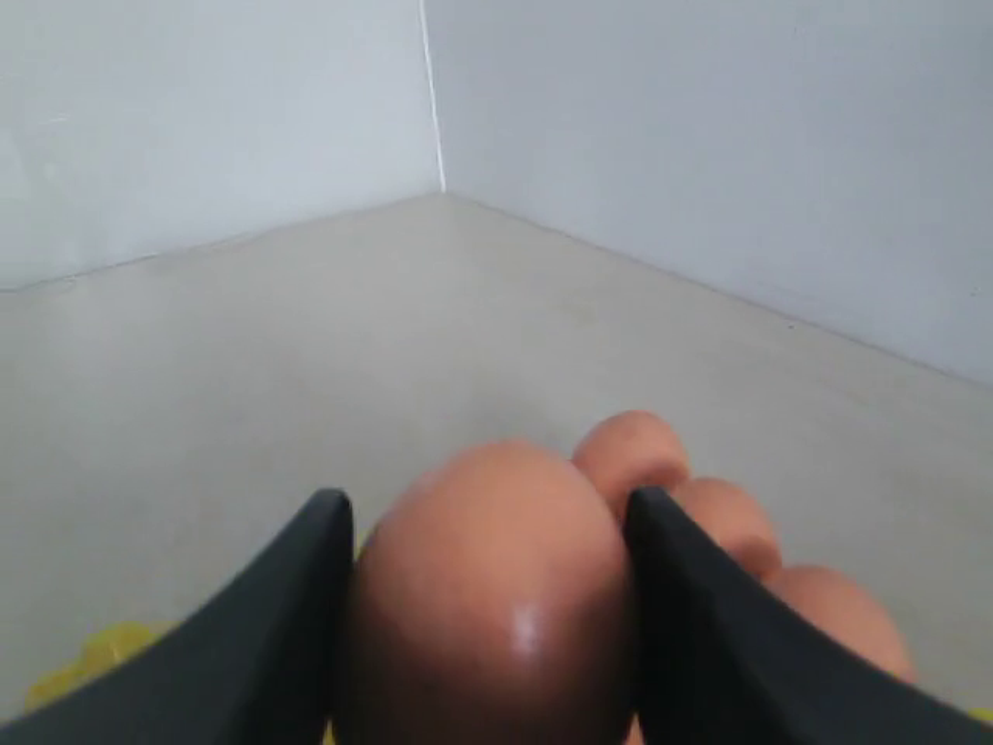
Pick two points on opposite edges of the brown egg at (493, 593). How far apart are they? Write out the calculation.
True span ≈ 3.9 cm
Endpoints: (349, 593), (632, 593)
Apparent span = 632 - 349 = 283 px
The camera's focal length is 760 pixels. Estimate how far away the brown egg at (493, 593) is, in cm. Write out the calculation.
Depth = focal length · true span / apparent span = 760 · 3.9 / 283 = 10.5 cm
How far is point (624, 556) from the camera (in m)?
0.11
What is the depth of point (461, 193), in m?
0.86
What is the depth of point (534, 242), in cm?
71.6
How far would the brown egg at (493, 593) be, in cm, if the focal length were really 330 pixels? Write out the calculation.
Depth = focal length · true span / apparent span = 330 · 3.9 / 283 = 4.5 cm
